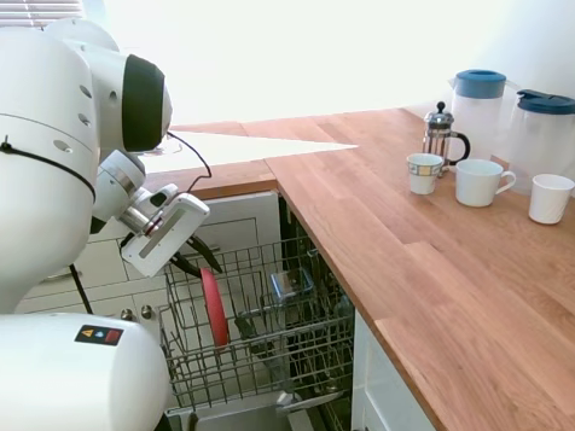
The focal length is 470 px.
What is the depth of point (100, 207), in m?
0.825
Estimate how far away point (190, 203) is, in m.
0.951
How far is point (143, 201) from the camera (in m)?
0.933
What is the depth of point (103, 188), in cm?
82.3
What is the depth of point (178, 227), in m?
0.972
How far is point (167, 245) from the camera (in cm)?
98.4
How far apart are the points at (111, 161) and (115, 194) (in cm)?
6.0
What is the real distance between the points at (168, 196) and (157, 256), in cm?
13.8
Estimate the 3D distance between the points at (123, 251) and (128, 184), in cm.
20.0
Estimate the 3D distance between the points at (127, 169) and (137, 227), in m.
0.139
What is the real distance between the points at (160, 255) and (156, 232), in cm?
5.0
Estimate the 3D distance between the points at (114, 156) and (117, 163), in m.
0.015
